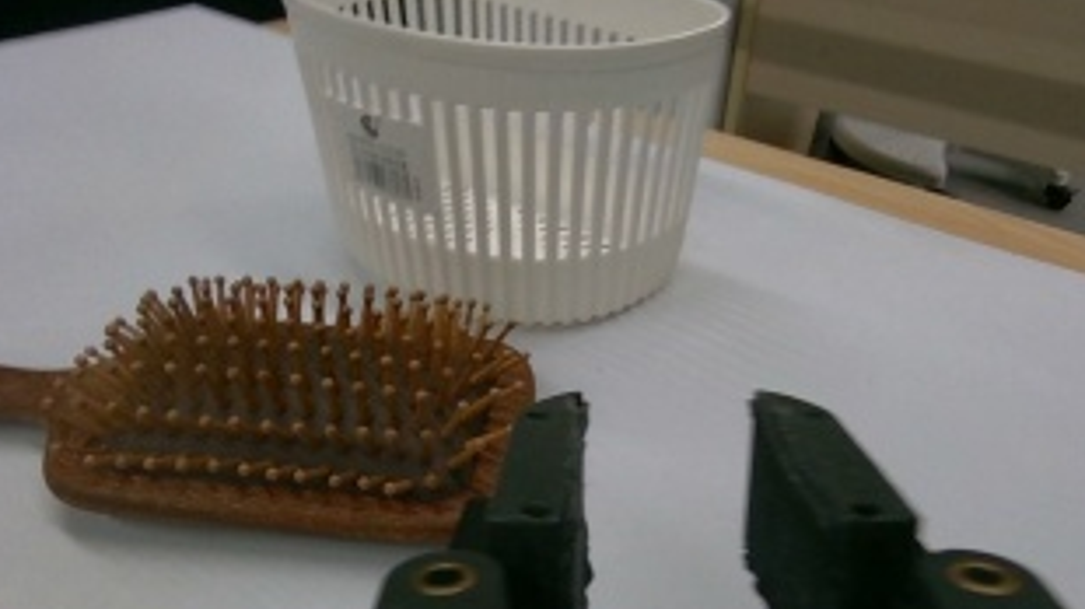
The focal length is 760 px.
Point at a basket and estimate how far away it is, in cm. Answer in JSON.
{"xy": [509, 103], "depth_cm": 22.1}
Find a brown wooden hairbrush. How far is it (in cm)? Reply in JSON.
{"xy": [281, 404], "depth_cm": 20.7}
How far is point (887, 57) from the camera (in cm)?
127.1
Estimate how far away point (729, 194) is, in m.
0.382
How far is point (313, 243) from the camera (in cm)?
32.0
